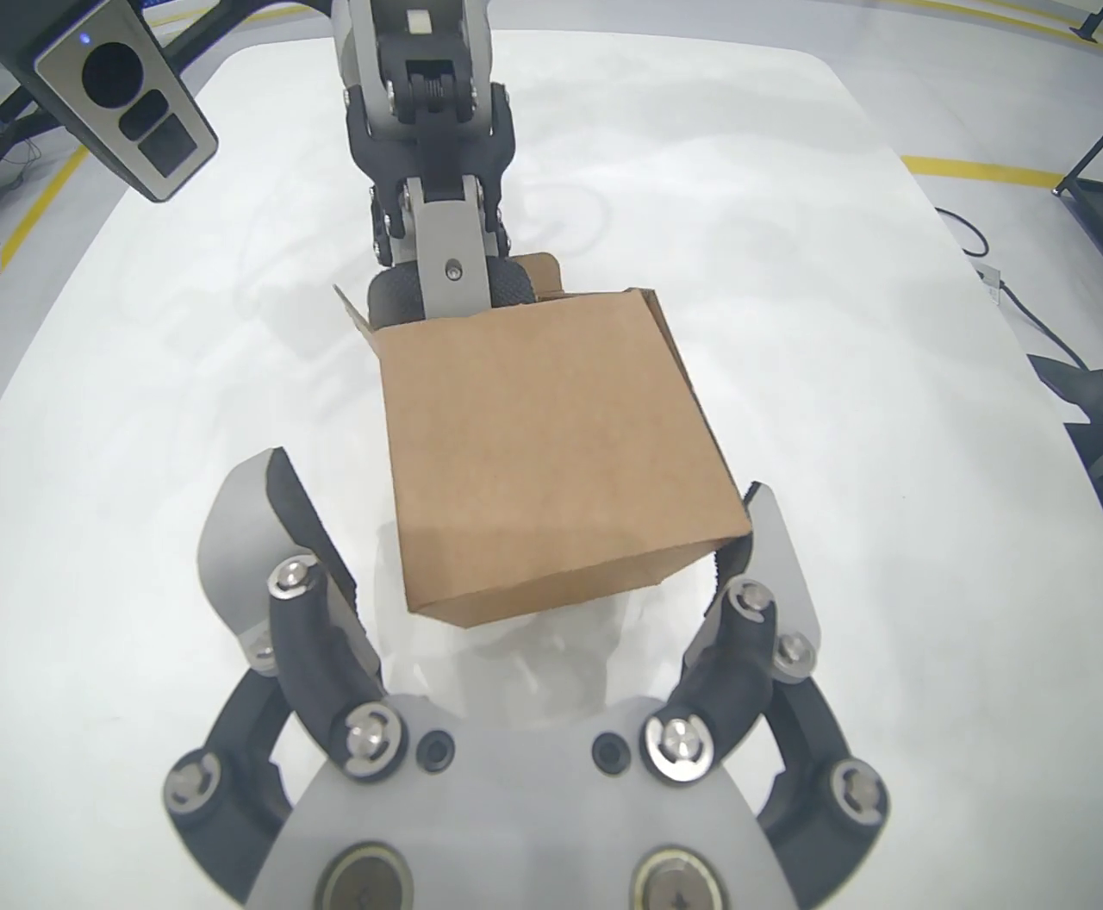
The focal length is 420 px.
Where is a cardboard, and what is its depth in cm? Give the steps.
Location: (557, 463)
Edges: (391, 463), (695, 398)
Span in the image = √((695 − 391)² + (463 − 398)²) = 311 px
Real span ≈ 8.1 cm
Distance = focal length × real span / span in the image = 420 × 8.1 / 311 = 10.9 cm
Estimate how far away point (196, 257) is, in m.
0.247
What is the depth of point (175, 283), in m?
0.238
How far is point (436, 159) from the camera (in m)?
0.111
